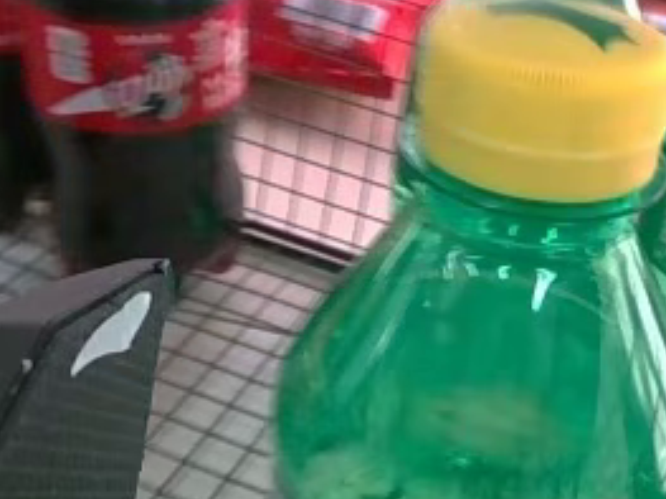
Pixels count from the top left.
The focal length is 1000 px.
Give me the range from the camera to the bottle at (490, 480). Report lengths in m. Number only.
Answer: 0.116
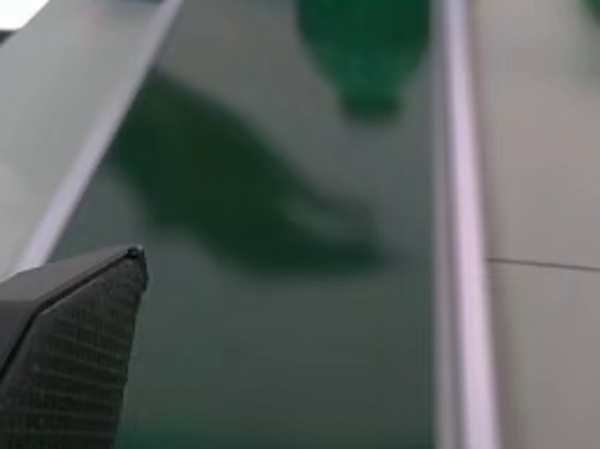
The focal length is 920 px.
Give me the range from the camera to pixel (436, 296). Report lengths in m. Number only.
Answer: 0.182
